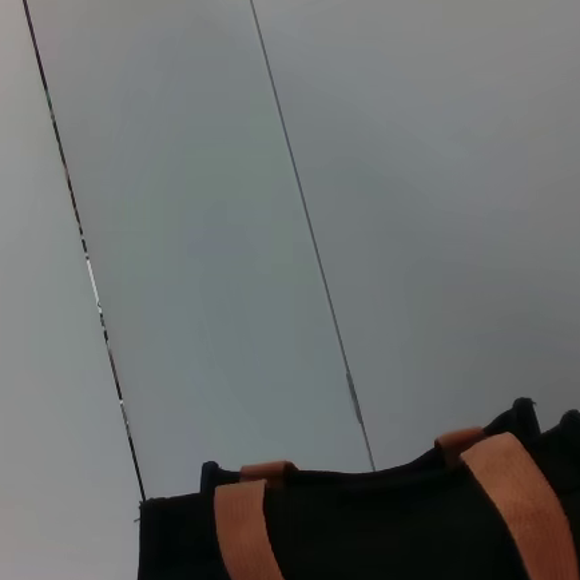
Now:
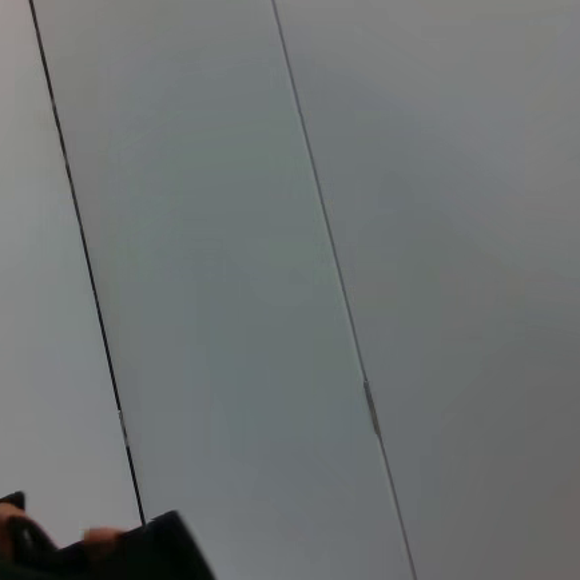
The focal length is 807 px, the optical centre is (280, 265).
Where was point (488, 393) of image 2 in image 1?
[456, 381]
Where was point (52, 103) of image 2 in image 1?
[50, 111]
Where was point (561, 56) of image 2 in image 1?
[516, 82]
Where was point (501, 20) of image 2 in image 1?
[464, 48]
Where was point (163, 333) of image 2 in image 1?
[160, 328]
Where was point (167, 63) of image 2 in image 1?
[160, 76]
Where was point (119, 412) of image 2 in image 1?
[120, 402]
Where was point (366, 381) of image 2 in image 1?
[349, 371]
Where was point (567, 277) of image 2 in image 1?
[523, 277]
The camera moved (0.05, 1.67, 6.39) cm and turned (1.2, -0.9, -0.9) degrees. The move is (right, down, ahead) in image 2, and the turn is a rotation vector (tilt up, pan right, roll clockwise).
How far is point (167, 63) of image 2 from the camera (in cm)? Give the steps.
In image 1: (160, 76)
Lens distortion: small
With the camera's turn undone = (160, 76) rotated by (-1.2, 0.9, 0.9) degrees = (176, 92)
Shift in y = 92 - 63 = 29 px
Pixels from centre = 92 - 265 = -173 px
Depth = (focal length * move down - pixels from centre * move ahead) / shift = (807 * 1.67 - (-173) * 6.39) / 29 = (1347.69 - (-1105.47)) / 29 = 2453.16 / 29 = 84.6 cm
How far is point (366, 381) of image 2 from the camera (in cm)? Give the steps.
In image 1: (349, 371)
Lens distortion: small
With the camera's turn undone = (349, 371) rotated by (-1.2, 0.9, 0.9) degrees = (360, 390)
Shift in y = 390 - 381 = 9 px, too small to triangulate
Estimated depth ~ 67.5 cm
